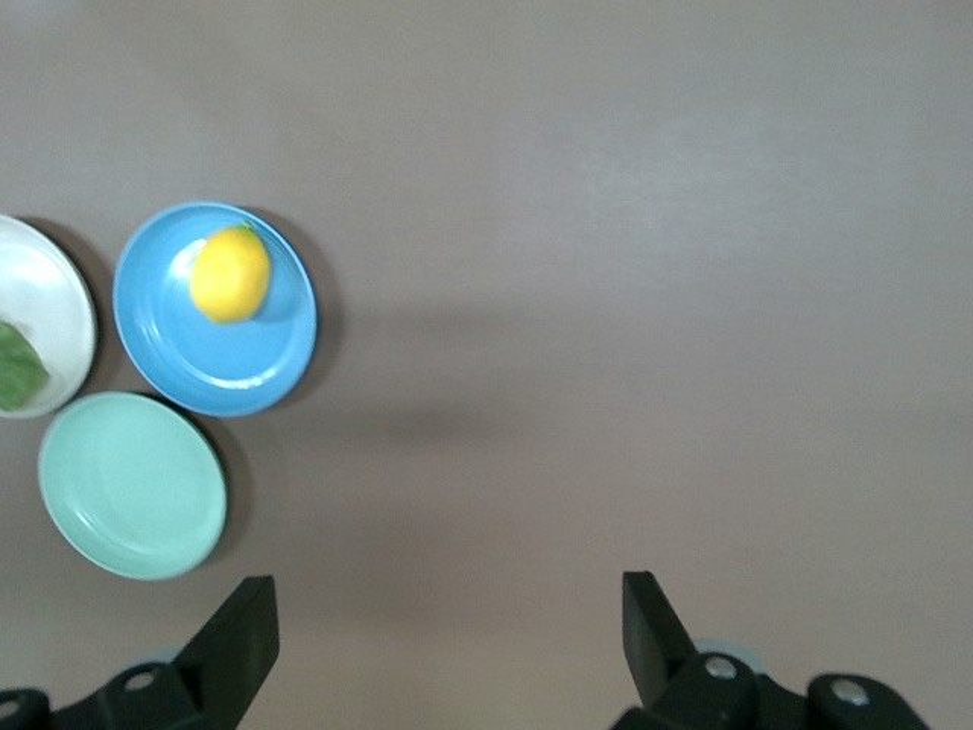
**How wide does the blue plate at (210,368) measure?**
19.8cm.

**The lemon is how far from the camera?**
50.0cm.

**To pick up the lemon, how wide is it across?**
6.4cm.

